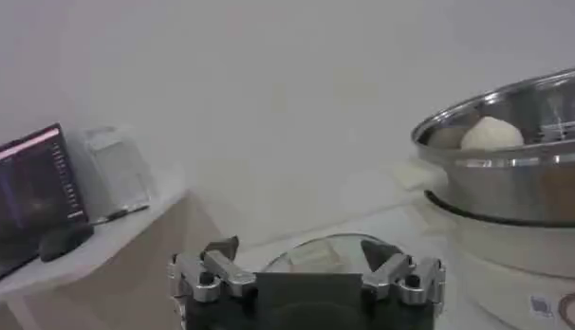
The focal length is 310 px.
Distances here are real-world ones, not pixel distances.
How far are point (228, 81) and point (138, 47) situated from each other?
225mm

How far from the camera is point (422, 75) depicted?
0.64 m

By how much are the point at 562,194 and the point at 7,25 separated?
1076 mm

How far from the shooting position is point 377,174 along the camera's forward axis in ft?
2.35

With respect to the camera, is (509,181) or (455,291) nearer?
(509,181)

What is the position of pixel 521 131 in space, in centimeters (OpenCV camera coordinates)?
(33.8, -4.9, 45.1)

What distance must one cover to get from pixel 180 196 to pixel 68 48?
1.444ft

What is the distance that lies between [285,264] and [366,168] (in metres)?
0.28

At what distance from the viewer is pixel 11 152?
2.602ft

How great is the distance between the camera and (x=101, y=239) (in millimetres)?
578

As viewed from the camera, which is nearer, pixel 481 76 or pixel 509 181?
pixel 509 181

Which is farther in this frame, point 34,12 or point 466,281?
point 34,12

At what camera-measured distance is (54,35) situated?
2.404 ft

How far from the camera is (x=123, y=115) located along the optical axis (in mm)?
760

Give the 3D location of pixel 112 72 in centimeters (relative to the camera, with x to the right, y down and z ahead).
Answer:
(-41.5, -22.0, 73.6)

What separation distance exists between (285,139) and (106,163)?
42.3cm

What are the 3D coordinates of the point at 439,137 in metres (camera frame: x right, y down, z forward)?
(0.225, -0.040, 0.462)

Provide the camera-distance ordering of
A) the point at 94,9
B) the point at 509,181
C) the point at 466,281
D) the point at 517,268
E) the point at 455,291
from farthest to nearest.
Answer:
the point at 94,9 > the point at 455,291 > the point at 466,281 > the point at 517,268 > the point at 509,181

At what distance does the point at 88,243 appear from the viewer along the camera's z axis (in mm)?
588

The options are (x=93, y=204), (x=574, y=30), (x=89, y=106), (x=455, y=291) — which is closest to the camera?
(x=455, y=291)

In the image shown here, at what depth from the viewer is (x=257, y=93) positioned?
70.3 cm

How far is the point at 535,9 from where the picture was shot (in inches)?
22.76

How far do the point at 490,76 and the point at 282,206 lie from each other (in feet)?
1.72
